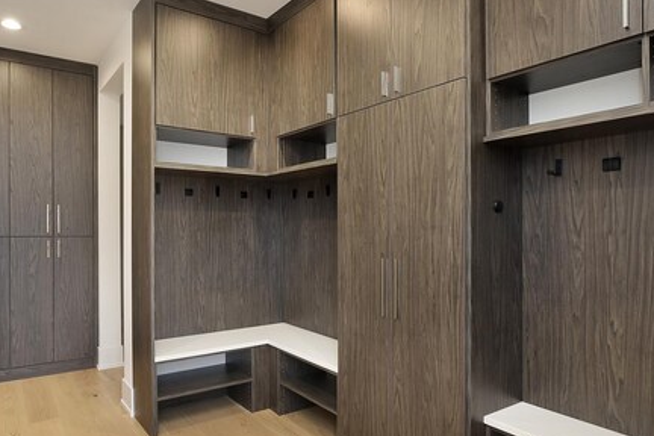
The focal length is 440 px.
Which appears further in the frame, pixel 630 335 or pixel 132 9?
pixel 132 9

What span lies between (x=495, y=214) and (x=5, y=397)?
361cm

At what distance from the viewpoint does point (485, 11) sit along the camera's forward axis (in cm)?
200

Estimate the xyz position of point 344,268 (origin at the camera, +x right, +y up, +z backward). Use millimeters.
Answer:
(87, -288, -2494)

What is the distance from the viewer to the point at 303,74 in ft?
9.30

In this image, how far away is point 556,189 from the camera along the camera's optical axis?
6.82ft

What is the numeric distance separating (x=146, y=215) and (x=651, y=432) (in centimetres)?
266

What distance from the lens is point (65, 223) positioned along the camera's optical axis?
12.0 ft

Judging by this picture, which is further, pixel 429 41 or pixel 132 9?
pixel 132 9

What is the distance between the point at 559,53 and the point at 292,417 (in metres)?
2.58

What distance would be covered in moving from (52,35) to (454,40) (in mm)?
2989

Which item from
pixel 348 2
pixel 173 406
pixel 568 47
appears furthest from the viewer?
pixel 173 406

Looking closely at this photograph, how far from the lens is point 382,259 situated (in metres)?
2.26

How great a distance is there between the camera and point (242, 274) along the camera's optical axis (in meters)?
3.41

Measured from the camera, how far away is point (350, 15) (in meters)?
2.49

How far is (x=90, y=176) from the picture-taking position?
3.81m

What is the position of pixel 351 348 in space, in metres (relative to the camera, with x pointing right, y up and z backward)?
(0.13, -0.72, -2.42)

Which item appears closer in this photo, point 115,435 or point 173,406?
point 115,435

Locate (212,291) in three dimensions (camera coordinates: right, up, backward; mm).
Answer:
(-879, -563, -3273)

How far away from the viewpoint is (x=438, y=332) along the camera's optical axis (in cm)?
199

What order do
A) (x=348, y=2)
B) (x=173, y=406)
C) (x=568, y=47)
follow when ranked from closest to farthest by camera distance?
(x=568, y=47) < (x=348, y=2) < (x=173, y=406)

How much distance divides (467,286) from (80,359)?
11.4 feet

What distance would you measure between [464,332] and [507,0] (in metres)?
1.37
